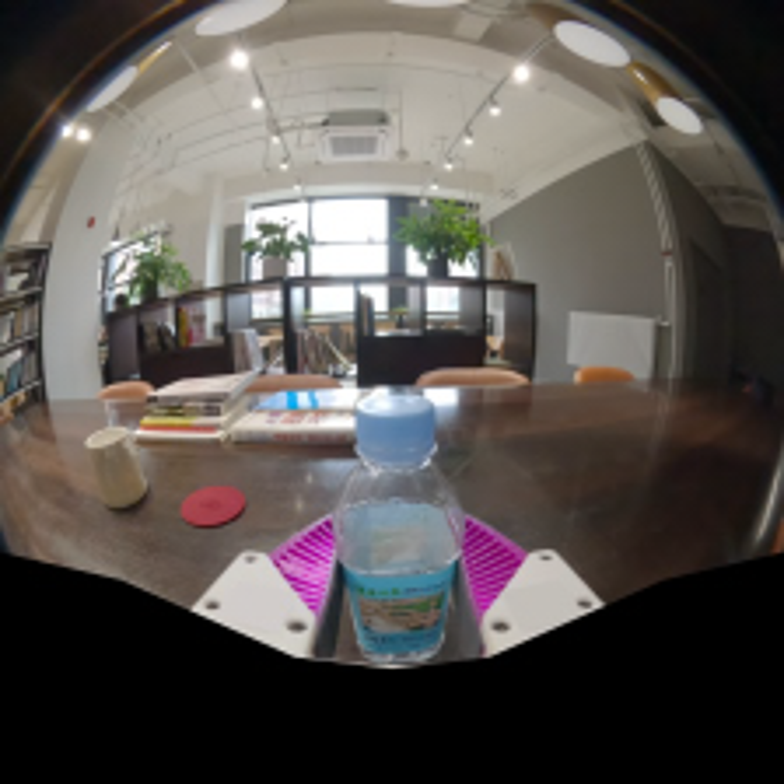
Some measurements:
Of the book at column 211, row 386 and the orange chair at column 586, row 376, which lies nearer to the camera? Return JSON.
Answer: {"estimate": "book"}
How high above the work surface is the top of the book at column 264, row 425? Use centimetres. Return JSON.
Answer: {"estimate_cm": 3.0}
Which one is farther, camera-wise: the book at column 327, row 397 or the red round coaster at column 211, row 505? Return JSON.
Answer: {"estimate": "book"}
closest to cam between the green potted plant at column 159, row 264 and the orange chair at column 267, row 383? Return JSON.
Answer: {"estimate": "orange chair"}
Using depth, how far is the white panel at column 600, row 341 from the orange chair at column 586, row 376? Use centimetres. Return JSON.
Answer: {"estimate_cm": 259.0}
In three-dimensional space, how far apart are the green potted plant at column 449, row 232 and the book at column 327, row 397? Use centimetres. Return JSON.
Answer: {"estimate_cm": 144.6}
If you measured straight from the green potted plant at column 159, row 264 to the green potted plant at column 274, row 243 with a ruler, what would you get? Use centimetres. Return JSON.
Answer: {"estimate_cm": 82.8}
